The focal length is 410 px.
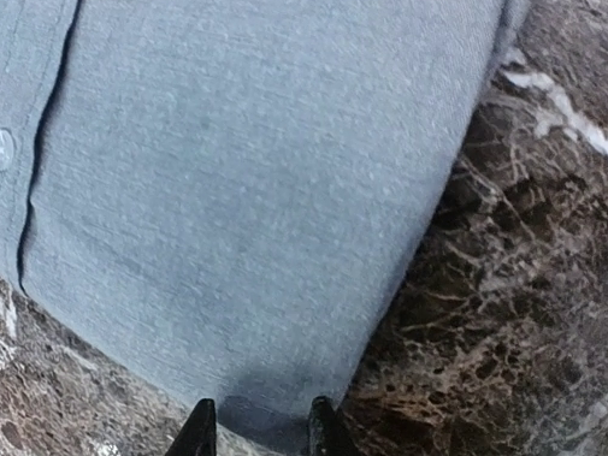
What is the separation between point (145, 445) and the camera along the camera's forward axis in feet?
0.392

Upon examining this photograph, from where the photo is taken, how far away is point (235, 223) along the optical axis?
0.292 feet

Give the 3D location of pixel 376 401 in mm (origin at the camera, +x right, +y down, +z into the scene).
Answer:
(19, 44, 98)

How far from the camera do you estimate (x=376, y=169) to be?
0.080m

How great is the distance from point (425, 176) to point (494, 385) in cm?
5.5

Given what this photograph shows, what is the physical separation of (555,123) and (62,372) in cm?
17.2

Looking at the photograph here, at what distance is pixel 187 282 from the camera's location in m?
0.094

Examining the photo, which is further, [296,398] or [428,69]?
[296,398]

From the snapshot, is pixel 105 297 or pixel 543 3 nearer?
pixel 543 3

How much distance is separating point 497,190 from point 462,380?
4.6 cm

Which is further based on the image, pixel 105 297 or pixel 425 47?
pixel 105 297

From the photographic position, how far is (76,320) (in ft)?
0.354

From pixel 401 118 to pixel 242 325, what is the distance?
0.057 metres

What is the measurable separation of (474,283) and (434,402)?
0.032m

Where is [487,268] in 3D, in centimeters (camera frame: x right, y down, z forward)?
(4.2, 1.0, 8.8)

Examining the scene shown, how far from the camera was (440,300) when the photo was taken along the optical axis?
92mm

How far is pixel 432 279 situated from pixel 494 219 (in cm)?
2.0

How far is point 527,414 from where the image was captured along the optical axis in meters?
0.088

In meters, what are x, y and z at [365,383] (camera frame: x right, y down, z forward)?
(0.016, 0.039, 0.098)

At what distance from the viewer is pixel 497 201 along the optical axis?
87mm

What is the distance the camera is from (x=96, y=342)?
108 mm
